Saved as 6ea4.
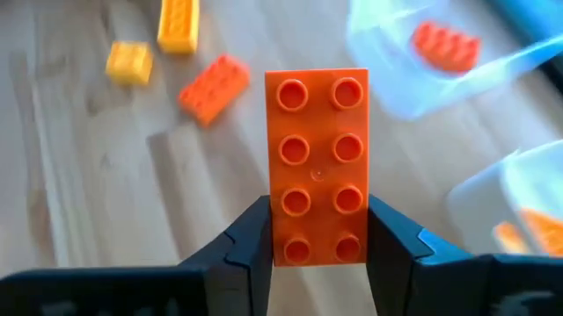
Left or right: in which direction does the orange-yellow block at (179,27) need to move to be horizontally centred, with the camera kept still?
Right.
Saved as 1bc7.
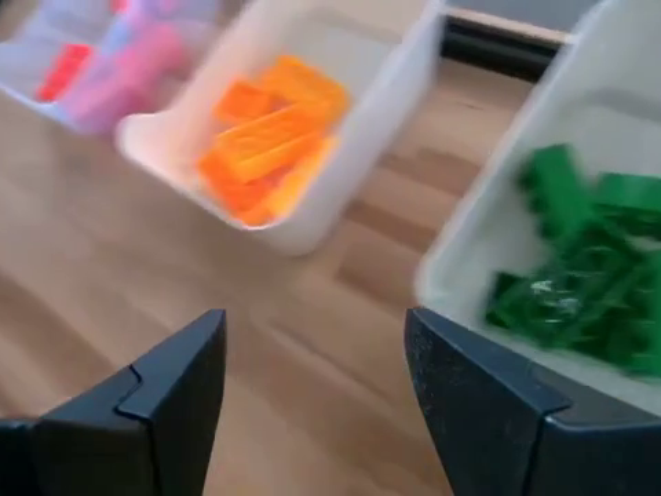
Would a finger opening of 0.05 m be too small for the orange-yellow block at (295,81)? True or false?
False.
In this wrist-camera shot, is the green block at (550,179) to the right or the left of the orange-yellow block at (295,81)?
Right.
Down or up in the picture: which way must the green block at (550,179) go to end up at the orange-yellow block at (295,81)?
Up.
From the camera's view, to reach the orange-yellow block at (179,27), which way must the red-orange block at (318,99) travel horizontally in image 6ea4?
Left.
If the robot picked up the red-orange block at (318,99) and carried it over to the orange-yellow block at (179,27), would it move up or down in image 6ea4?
Up.
